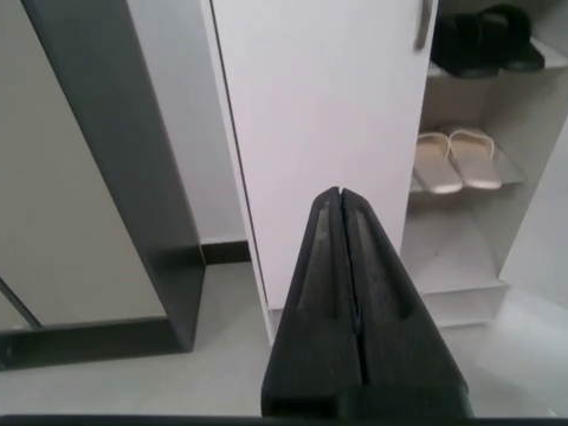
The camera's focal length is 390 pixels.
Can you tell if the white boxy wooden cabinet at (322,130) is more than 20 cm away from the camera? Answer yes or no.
yes
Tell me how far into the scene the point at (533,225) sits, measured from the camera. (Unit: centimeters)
62.5 cm
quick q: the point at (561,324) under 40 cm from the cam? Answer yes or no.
no
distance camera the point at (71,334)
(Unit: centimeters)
79.7 cm
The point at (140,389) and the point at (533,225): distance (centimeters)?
79.7 cm
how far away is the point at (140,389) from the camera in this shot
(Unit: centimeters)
78.1 cm
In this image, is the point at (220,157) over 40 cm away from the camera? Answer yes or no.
yes
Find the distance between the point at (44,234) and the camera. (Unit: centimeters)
59.9 cm
